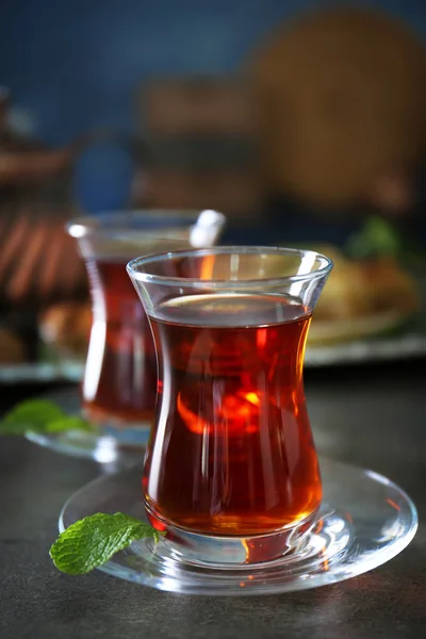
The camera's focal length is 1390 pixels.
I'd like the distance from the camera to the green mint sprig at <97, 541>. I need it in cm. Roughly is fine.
~40 cm.
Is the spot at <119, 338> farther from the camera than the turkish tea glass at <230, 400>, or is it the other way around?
The spot at <119, 338>.
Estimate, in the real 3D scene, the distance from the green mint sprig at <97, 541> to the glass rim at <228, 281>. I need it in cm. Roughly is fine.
~8 cm.
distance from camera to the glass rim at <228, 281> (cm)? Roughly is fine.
~39 cm.
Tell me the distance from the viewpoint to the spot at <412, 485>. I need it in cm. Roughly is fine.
~48 cm.
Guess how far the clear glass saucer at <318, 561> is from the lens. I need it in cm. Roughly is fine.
~40 cm.
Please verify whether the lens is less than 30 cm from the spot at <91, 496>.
Nope.
